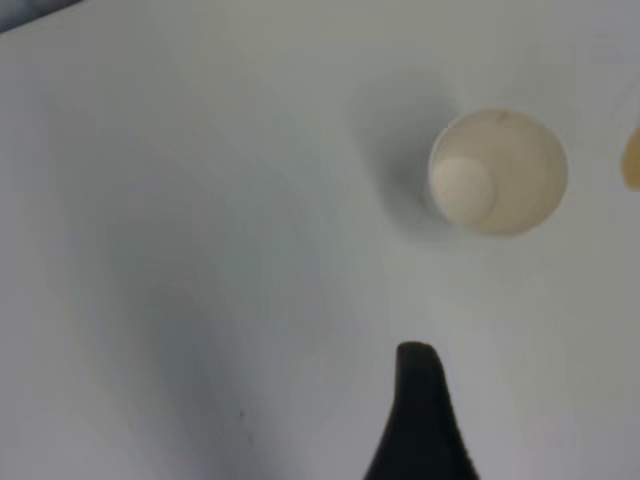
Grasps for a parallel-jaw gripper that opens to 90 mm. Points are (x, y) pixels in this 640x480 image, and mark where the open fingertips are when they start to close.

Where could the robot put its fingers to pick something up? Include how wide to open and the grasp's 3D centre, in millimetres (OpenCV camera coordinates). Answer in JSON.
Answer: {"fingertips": [[489, 206], [555, 241]], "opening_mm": 57, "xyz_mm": [151, -18, 474]}

